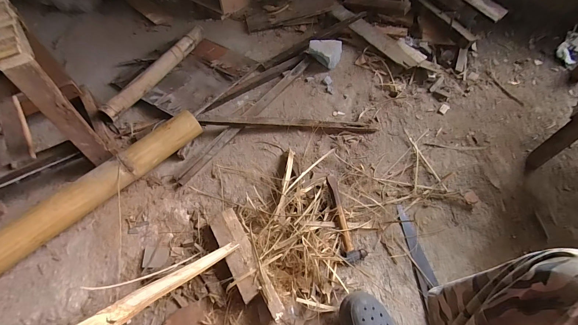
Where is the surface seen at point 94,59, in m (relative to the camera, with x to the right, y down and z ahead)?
(-0.865, -0.460, 1.187)

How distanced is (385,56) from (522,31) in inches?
24.62

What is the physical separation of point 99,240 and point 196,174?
0.315 metres

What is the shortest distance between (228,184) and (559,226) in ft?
3.195

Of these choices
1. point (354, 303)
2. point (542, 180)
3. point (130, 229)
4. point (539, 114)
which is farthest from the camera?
point (539, 114)

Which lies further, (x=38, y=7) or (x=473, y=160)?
(x=38, y=7)

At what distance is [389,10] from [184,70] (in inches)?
35.46

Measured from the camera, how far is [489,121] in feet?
3.158

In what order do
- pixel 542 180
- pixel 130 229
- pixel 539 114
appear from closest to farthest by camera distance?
pixel 130 229, pixel 542 180, pixel 539 114

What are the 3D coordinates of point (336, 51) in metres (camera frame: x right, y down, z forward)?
(0.191, -0.445, 1.070)

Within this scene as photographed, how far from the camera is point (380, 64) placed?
3.529ft

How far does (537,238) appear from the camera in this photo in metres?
0.757

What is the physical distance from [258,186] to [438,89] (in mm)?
792

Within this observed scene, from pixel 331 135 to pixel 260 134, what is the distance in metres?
0.252

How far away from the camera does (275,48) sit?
3.886ft

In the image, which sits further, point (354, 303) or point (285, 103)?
point (285, 103)

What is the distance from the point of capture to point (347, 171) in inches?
34.70

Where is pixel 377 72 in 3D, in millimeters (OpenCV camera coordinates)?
(348, -352, 1046)

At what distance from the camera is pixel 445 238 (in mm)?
778

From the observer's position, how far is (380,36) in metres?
1.096

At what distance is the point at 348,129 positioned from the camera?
963 millimetres

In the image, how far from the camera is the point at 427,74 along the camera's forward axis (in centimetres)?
105.1

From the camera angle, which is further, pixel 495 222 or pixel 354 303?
pixel 495 222
